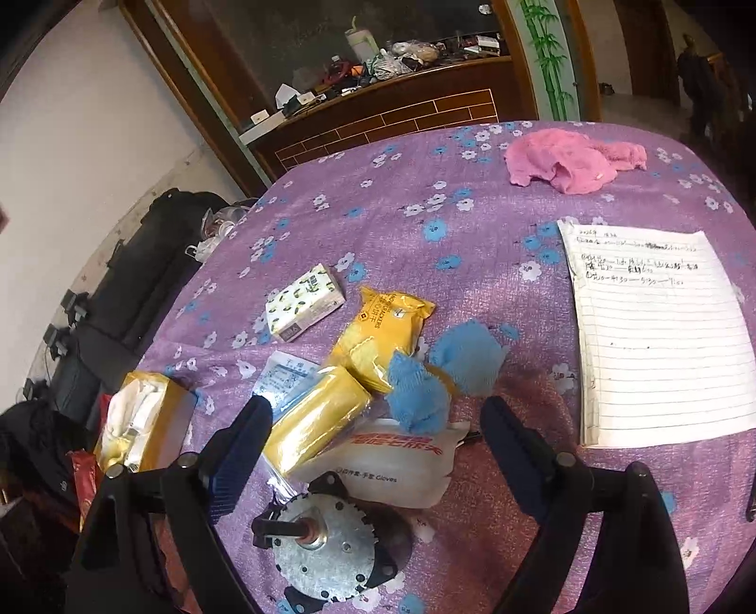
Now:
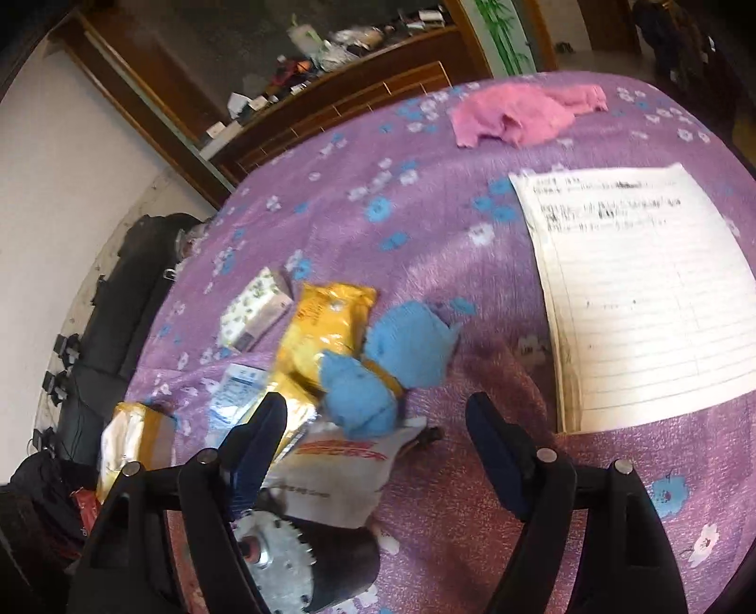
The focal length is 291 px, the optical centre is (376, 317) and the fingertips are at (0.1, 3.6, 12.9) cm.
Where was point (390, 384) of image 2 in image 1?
[451, 389]
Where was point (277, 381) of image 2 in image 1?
[336, 374]
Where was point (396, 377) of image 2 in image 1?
[457, 384]
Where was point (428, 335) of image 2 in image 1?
[486, 351]
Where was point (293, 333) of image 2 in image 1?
[354, 332]
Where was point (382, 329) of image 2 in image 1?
[448, 341]
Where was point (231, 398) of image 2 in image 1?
[278, 385]
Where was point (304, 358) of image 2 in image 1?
[363, 356]
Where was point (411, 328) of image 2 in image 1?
[475, 344]
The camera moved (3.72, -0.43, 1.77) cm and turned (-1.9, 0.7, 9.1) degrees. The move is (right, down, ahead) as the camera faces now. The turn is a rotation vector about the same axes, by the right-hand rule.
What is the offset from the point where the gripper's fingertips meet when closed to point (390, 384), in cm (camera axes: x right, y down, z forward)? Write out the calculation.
In image 1: (451, 389)
Lens distortion: small
With the camera's turn undone = (451, 389) rotated by (1.9, -0.7, -9.1) degrees = (456, 366)
Parallax in x = 456 - 390 = 66 px
Pixels from centre = 456 - 376 = 80 px
Depth = (focal length × move right - pixels from centre × move ahead) / parallax = (291 × 3.72 - 80 × 1.77) / 66 = (1082.52 - 141.6) / 66 = 940.92 / 66 = 14.3 cm
Right of the camera = (x - centre x) × depth / focal length = (390 - 376) × 14.3 / 291 = 0.7 cm
Down from the camera = (y - centre y) × depth / focal length = (384 - 317) × 14.3 / 291 = 3.3 cm
Offset = (right, down, depth) - fingertips = (0.7, 3.3, 14.3) - (0.1, 3.6, 12.9) = (0.6, -0.3, 1.4) cm
Between the fingers? maybe
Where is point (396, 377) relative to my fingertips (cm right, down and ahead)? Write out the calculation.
In image 1: (457, 384)
Lens distortion: small
With the camera's turn undone = (457, 384) rotated by (1.9, -0.7, -9.1) degrees = (461, 361)
Parallax in x = 461 - 396 = 65 px
Pixels from centre = 461 - 376 = 85 px
Depth = (focal length × move right - pixels from centre × move ahead) / parallax = (291 × 3.72 - 85 × 1.77) / 65 = (1082.52 - 150.45) / 65 = 932.07 / 65 = 14.3 cm
Right of the camera = (x - centre x) × depth / focal length = (396 - 376) × 14.3 / 291 = 1.0 cm
Down from the camera = (y - centre y) × depth / focal length = (377 - 317) × 14.3 / 291 = 2.9 cm
Offset = (right, down, depth) - fingertips = (1.0, 2.9, 14.3) - (0.1, 3.6, 12.9) = (0.9, -0.7, 1.4) cm
Between the fingers? no
